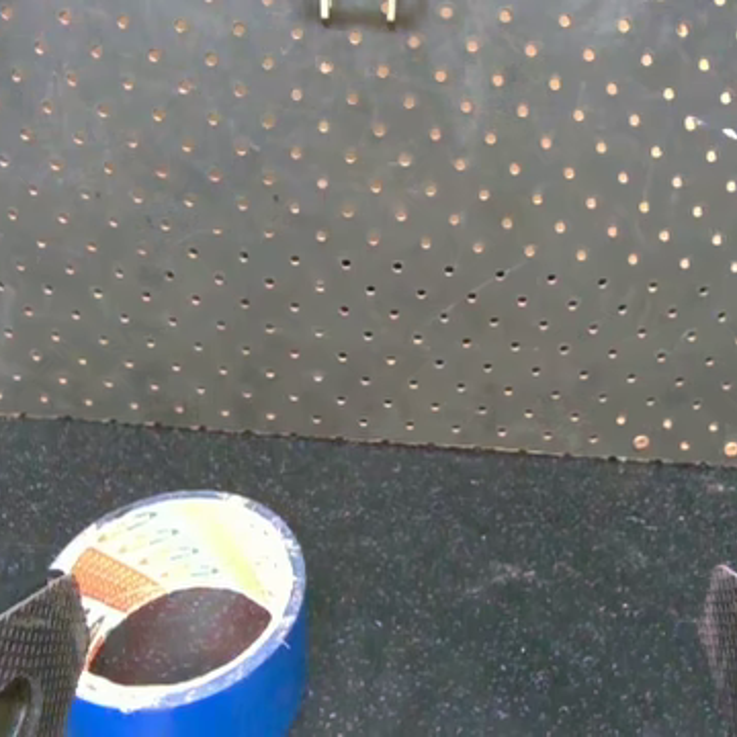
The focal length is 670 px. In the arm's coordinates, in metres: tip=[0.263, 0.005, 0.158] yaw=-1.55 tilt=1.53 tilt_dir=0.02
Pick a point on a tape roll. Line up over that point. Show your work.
Tape roll: pixel (187, 613)
Spot straight below the gripper: below the picture
Error right in the picture ~ -0.078 m
Error up in the picture ~ 0.115 m
Picture right, in the arm's axes = (cos(yaw), sin(yaw)) = (cos(-1.55), sin(-1.55)) = (0.021, -1.000)
Picture up, in the arm's axes = (-sin(yaw), cos(yaw)) = (1.000, 0.021)
Move = error right * picture right + error up * picture up = -0.078 * (0.021, -1.000) + 0.115 * (1.000, 0.021) = (0.113, 0.080) m
New position = tip + move = (0.263, 0.005) + (0.113, 0.080) = (0.376, 0.085) m
Length of the move = sqrt(0.113**2 + 0.080**2) = 0.138 m
Lined up to begin with (within 0.02 m)? 0.138 >= 0.02, so no
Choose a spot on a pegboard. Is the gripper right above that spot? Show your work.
Pegboard: pixel (420, 267)
Spot straight below the gripper: below the picture
Error right in the picture ~ 0.011 m
Error up in the picture ~ 0.246 m
Picture right, in the arm's axes = (cos(yaw), sin(yaw)) = (cos(-1.55), sin(-1.55)) = (0.021, -1.000)
Picture up, in the arm's axes = (-sin(yaw), cos(yaw)) = (1.000, 0.021)
Move = error right * picture right + error up * picture up = 0.011 * (0.021, -1.000) + 0.246 * (1.000, 0.021) = (0.246, -0.006) m
New position = tip + move = (0.263, 0.005) + (0.246, -0.006) = (0.509, -0.001) m
Length of the move = sqrt(0.246**2 + (-0.006)**2) = 0.246 m
Lined up (within 0.02 m)? 0.246 >= 0.02, so no
